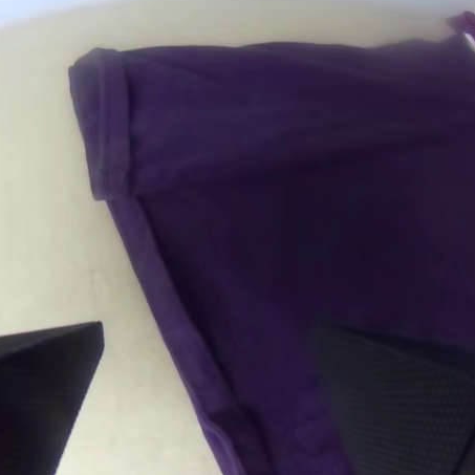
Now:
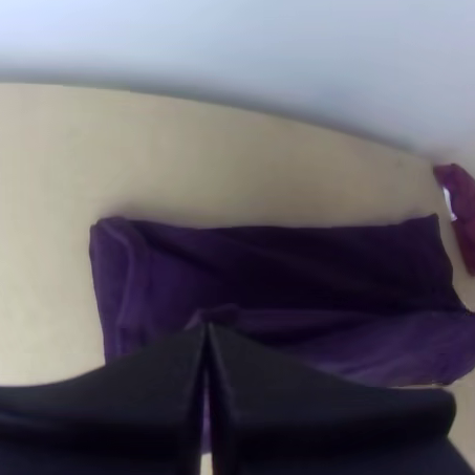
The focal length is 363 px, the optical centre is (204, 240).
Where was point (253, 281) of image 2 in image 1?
[270, 84]
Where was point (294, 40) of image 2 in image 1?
out of view
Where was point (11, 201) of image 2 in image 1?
[4, 94]
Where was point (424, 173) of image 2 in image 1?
[437, 24]
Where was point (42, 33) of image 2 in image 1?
[19, 5]
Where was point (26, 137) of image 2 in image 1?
[15, 56]
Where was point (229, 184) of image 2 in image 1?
[222, 36]
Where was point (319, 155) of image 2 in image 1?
[315, 13]
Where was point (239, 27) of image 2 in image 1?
out of view
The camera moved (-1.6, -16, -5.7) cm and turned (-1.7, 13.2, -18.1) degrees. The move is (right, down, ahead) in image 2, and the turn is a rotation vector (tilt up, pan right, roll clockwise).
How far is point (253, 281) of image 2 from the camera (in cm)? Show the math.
In image 1: (270, 84)
Lens distortion: too large to triangulate
Estimated depth ≈ 33.3 cm
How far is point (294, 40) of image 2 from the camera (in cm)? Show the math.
In image 1: out of view, so can't triangulate
Estimated depth ≈ 48.8 cm
